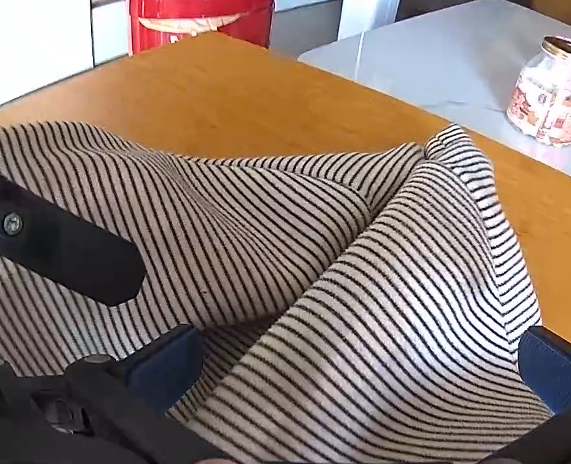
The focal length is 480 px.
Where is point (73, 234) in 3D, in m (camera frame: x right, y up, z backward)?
(-0.049, -0.001, -0.106)

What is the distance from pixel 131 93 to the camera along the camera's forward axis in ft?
1.274

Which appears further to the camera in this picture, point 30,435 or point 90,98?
point 90,98

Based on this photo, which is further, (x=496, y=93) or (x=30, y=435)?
(x=496, y=93)

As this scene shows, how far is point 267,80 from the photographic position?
0.422m

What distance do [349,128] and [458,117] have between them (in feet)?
1.175

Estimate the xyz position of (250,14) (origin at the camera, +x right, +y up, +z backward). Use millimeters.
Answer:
(-63, 339, -710)

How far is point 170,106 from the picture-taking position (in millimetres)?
372

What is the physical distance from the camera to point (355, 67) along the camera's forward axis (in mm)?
757

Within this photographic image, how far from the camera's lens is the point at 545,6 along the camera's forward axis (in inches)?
73.36

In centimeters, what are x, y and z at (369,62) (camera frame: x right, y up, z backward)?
(13.7, 28.9, -78.2)

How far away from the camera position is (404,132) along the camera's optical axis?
372mm

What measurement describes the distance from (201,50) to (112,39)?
1346 mm

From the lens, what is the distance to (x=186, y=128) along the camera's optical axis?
350 millimetres

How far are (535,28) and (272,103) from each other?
3.826 feet

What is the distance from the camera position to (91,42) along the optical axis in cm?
152.1

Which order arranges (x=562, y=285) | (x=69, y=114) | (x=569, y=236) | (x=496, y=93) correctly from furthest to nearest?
(x=496, y=93) → (x=69, y=114) → (x=569, y=236) → (x=562, y=285)

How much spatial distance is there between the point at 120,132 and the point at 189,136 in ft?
0.175

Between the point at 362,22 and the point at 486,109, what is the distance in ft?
3.846

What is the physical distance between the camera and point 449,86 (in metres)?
0.747

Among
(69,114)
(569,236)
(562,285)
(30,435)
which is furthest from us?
(69,114)

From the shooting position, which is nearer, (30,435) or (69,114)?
(30,435)

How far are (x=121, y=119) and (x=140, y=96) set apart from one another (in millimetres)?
38
